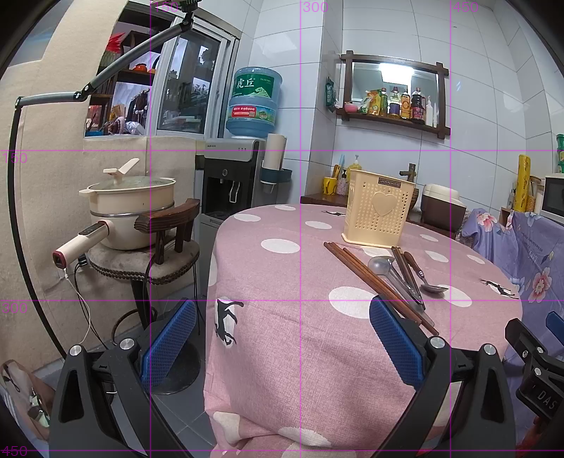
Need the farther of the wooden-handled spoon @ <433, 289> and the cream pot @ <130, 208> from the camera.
the cream pot
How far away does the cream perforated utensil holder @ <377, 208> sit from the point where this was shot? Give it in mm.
415 millimetres
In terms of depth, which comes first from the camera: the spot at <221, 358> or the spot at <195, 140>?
the spot at <221, 358>
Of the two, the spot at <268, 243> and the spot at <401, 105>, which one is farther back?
the spot at <401, 105>
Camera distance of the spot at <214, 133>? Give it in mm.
1105 millimetres
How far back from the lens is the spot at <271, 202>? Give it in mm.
1163 millimetres
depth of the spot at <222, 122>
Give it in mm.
1093 millimetres
